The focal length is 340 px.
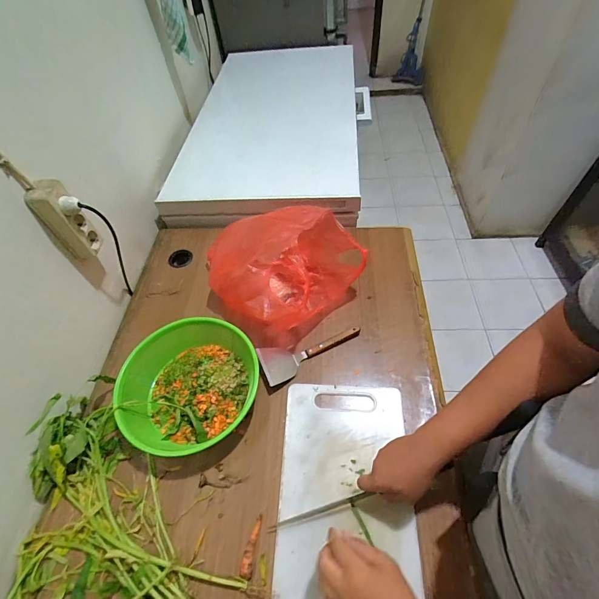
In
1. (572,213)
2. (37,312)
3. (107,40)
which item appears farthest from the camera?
(572,213)

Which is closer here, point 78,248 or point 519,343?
point 519,343

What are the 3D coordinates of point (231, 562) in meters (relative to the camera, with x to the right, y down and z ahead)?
(-0.109, 0.424, 0.545)

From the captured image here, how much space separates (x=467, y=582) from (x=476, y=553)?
4.3 centimetres

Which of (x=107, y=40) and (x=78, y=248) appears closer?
(x=78, y=248)

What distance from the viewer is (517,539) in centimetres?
33.4

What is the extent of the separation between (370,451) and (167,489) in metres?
0.37

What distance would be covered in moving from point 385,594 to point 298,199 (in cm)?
81.0

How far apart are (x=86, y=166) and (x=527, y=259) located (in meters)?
2.08

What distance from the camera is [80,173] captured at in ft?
2.92

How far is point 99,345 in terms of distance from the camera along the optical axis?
80.8cm

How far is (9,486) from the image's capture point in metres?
0.66

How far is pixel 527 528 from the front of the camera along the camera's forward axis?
0.32 metres

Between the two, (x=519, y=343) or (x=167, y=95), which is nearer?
(x=519, y=343)

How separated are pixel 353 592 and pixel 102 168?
107.1 cm

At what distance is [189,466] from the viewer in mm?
636

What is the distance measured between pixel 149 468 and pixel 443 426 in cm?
52.1

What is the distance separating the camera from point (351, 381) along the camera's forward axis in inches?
27.86

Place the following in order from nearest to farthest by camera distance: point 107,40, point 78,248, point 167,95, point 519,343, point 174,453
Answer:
1. point 519,343
2. point 174,453
3. point 78,248
4. point 107,40
5. point 167,95

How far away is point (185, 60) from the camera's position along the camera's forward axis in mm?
1035

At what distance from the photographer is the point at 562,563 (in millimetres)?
275

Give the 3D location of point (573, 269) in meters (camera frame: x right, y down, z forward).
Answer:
(1.433, -0.157, 1.772)

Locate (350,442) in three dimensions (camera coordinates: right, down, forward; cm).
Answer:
(9.6, 26.9, 63.4)
